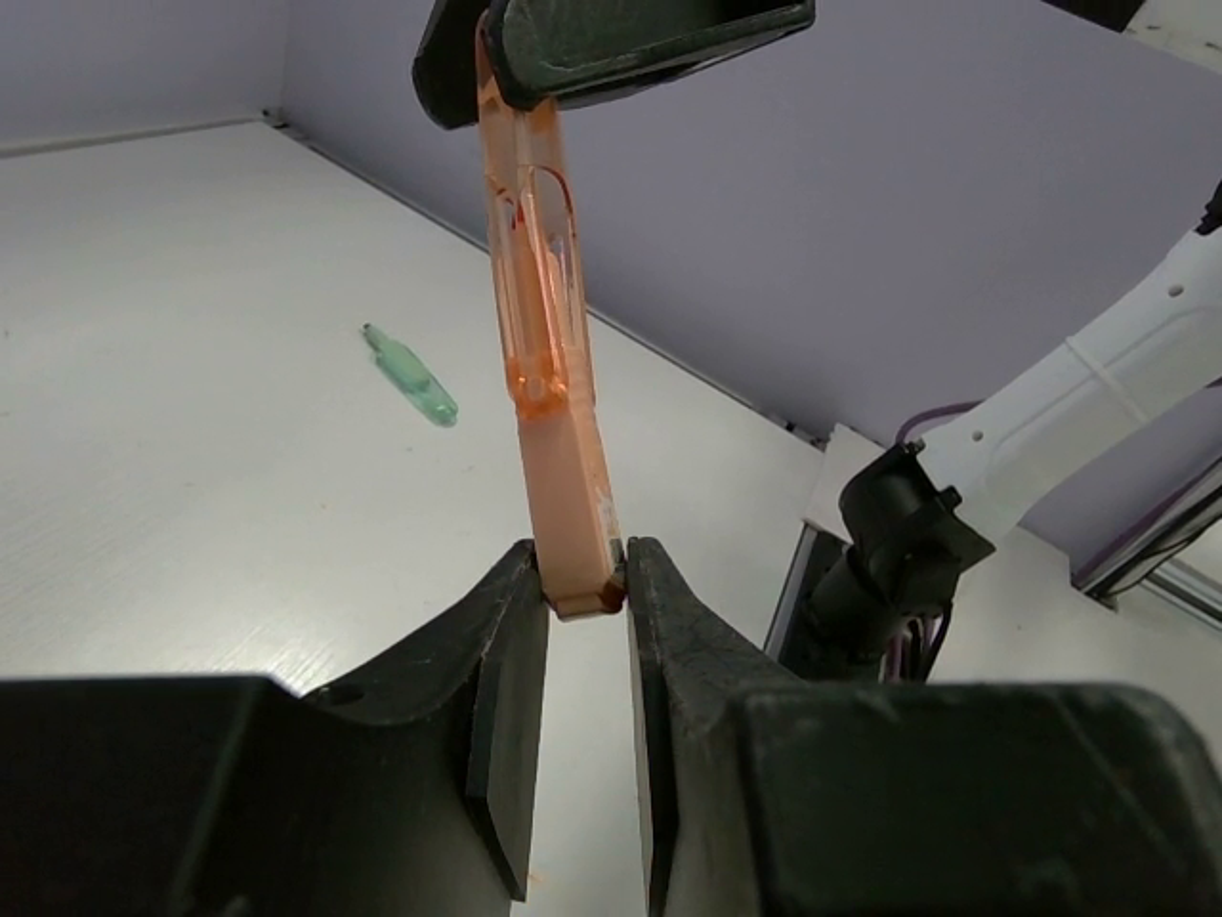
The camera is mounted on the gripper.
Can I get the width of the orange pen at (531, 230)?
=> About 1.7 centimeters.
Distance of the orange pen at (531, 230) from the lens?
=> About 14.1 centimeters.
In the real world, how long is the orange pen at (531, 230)?
=> About 9.5 centimeters.
